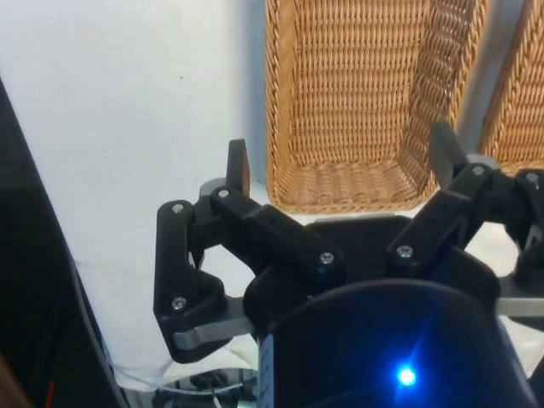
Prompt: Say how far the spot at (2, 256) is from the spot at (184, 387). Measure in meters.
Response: I get 0.665 m.

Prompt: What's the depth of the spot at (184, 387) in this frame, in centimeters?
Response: It's about 97.6 cm away.

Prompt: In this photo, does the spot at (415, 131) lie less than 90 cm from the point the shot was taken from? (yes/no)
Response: yes

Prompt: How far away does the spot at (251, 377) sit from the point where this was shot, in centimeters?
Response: It's roughly 96.6 cm from the lens.

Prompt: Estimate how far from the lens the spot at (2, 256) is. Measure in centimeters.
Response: Maybe 133.2 cm.

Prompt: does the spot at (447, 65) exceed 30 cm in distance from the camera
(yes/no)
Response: yes

